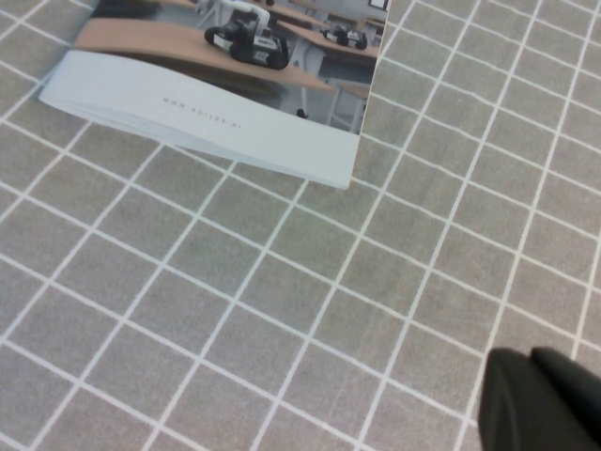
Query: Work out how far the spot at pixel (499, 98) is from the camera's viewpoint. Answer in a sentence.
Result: Along the camera's viewing axis, the spot at pixel (499, 98) is 17.2 inches out.
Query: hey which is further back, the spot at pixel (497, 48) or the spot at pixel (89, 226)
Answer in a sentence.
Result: Of the spot at pixel (497, 48) and the spot at pixel (89, 226), the more remote from the camera is the spot at pixel (497, 48).
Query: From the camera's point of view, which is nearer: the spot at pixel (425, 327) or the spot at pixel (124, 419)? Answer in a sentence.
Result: The spot at pixel (425, 327) and the spot at pixel (124, 419) differ in depth, and the closer of them is the spot at pixel (124, 419).
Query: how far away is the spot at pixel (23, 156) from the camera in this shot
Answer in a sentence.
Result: The spot at pixel (23, 156) is at a depth of 14.1 inches.
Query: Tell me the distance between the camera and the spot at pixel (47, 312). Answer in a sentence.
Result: Seen from the camera, the spot at pixel (47, 312) lies at a depth of 12.4 inches.
